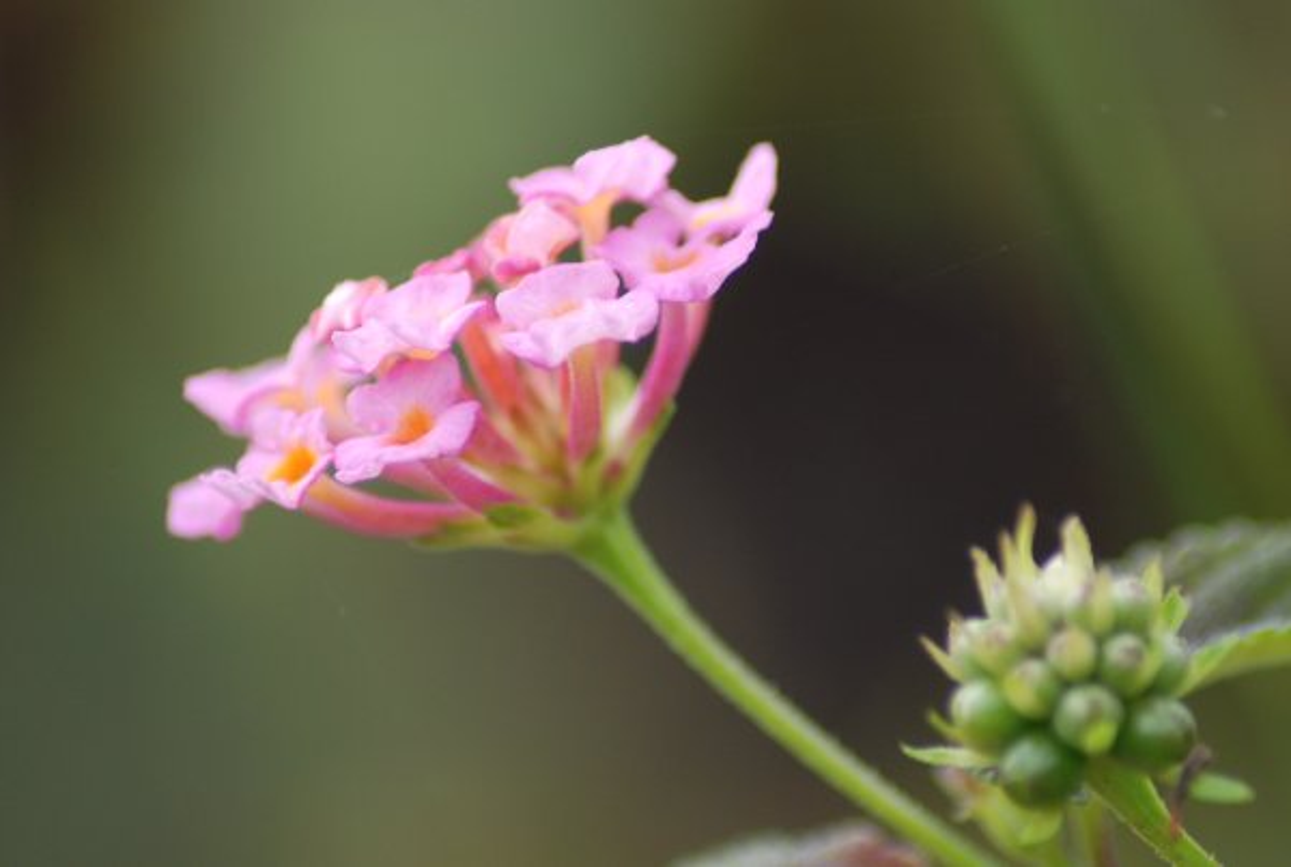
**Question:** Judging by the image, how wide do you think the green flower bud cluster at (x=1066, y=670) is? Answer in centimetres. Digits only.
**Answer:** 1.3

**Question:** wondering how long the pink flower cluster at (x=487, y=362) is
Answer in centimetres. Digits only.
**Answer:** 3.6

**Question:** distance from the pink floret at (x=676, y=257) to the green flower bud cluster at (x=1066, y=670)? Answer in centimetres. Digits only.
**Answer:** 3.1

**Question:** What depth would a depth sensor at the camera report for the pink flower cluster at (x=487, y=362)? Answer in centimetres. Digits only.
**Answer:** 15.0

